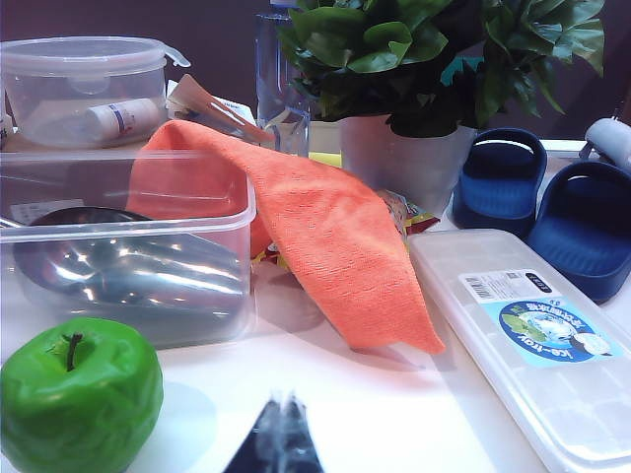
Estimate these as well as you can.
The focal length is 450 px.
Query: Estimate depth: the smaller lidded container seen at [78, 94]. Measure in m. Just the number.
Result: 0.404
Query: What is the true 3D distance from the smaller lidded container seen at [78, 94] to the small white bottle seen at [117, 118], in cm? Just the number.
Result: 3.7
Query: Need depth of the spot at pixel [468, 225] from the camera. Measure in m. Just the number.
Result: 0.497
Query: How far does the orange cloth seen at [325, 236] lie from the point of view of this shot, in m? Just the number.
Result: 0.329
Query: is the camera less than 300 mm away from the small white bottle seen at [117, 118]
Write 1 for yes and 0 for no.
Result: 0
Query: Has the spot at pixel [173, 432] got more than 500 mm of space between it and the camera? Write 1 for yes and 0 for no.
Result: 0
